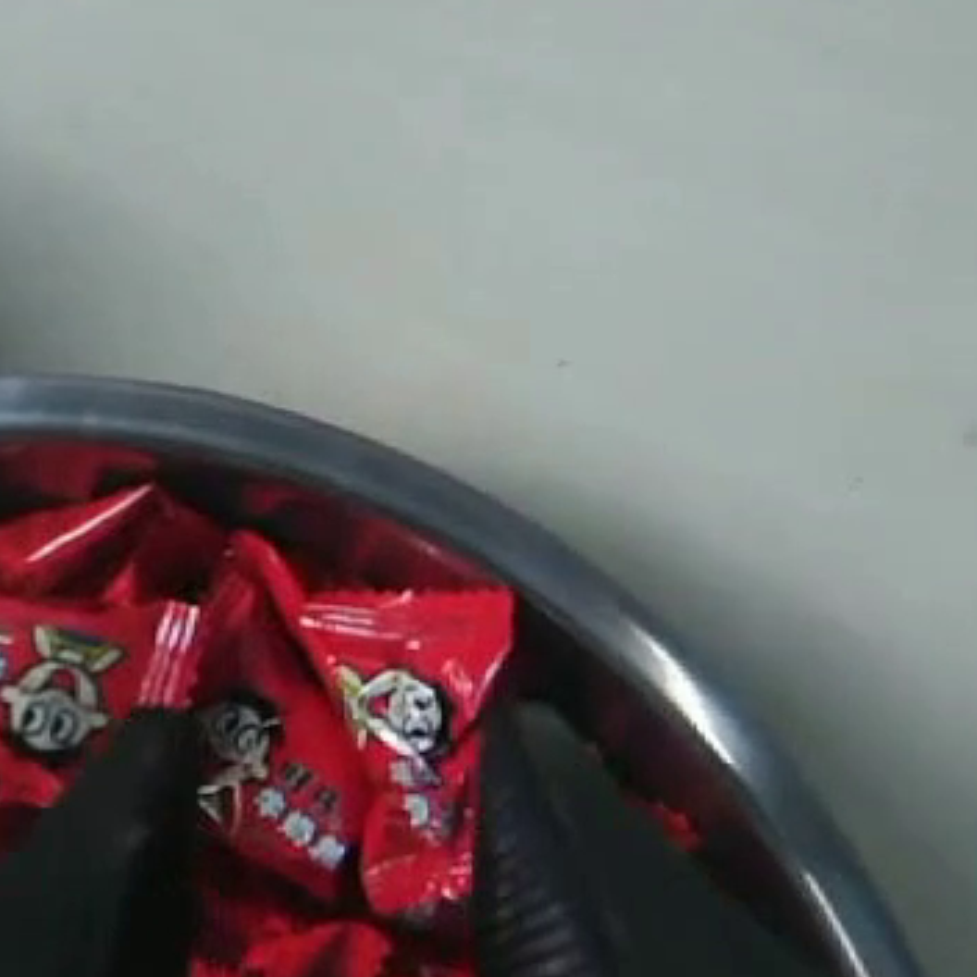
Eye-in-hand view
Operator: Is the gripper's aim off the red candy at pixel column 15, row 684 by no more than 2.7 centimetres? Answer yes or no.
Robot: No
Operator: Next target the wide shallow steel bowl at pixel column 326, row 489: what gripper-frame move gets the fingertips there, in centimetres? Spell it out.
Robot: Left zero centimetres, up one centimetre, forward six centimetres
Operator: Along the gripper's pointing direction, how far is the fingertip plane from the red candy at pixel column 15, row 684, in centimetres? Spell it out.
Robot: Four centimetres
